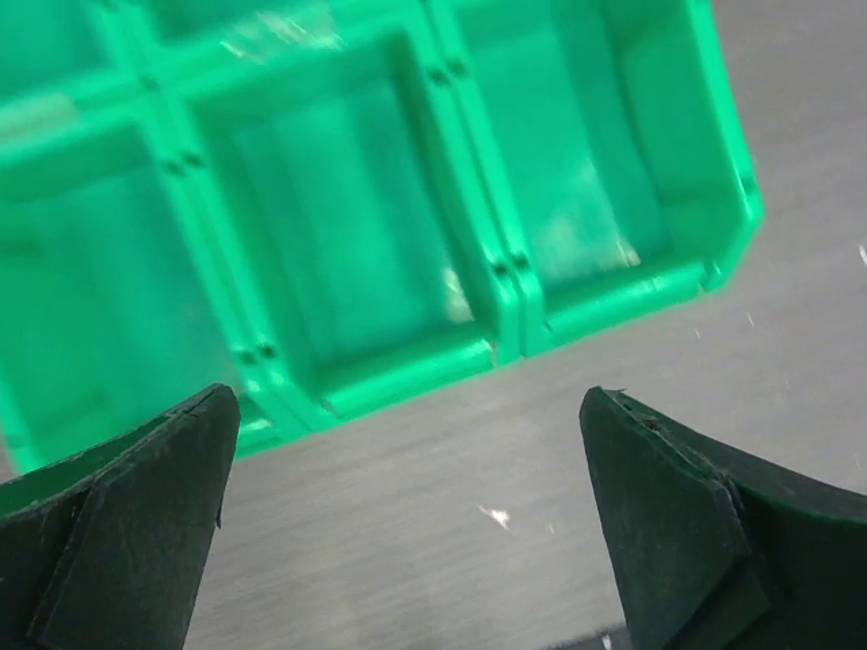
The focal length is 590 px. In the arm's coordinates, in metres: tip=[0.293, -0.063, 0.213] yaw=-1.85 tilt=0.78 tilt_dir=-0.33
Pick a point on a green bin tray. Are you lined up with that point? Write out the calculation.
Green bin tray: pixel (44, 226)
Spot straight below the gripper: (405, 327)
Error right in the image: about -0.197 m
Error up in the image: about 0.057 m
Image right, in the arm's axes = (cos(yaw), sin(yaw)) = (cos(-1.85), sin(-1.85)) = (-0.276, -0.961)
Image up, in the arm's axes = (-sin(yaw), cos(yaw)) = (0.961, -0.276)
Move = error right * image right + error up * image up = -0.197 * (-0.276, -0.961) + 0.057 * (0.961, -0.276) = (0.109, 0.174) m
Goal = tip + move = (0.293, -0.063) + (0.109, 0.174) = (0.402, 0.111) m
Length of the move = sqrt(0.109^2 + 0.174^2) = 0.205 m
Lined up (within 0.02 m)? 0.205 >= 0.02, so no
